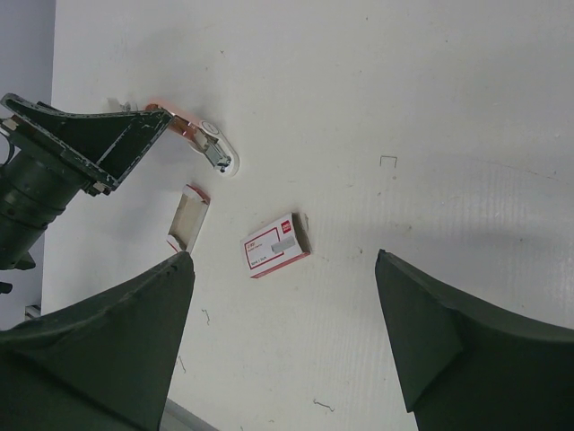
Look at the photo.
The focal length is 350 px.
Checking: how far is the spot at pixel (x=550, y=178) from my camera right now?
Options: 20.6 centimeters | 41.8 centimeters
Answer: 20.6 centimeters
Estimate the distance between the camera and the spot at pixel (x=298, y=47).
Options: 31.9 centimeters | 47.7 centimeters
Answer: 31.9 centimeters
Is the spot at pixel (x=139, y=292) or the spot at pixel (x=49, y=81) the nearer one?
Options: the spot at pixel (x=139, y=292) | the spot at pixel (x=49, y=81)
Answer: the spot at pixel (x=139, y=292)
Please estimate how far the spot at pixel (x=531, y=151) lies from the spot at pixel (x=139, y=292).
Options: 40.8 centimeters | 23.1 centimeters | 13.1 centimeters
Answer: 23.1 centimeters
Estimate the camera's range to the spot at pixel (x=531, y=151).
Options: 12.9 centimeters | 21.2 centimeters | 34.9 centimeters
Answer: 21.2 centimeters
